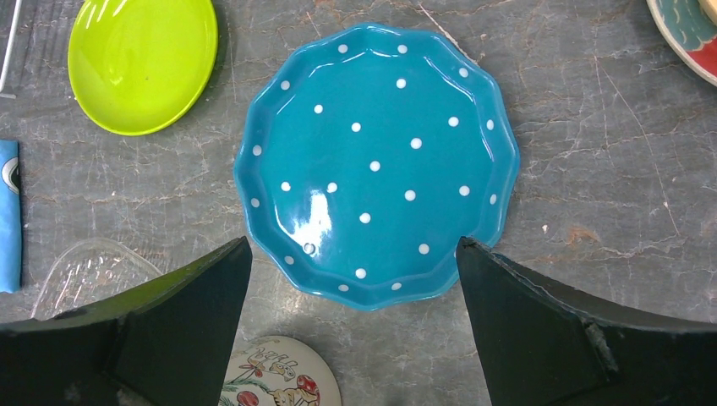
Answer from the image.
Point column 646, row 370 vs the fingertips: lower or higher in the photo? lower
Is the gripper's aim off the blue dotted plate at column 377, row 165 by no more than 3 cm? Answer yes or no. no
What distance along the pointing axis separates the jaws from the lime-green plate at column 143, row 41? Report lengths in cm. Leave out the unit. 23.4
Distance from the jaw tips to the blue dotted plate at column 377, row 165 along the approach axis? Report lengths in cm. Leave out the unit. 10.6
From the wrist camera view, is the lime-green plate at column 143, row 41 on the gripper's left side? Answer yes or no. yes
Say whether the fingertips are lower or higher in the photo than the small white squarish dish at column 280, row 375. higher
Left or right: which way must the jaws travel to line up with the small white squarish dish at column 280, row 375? left
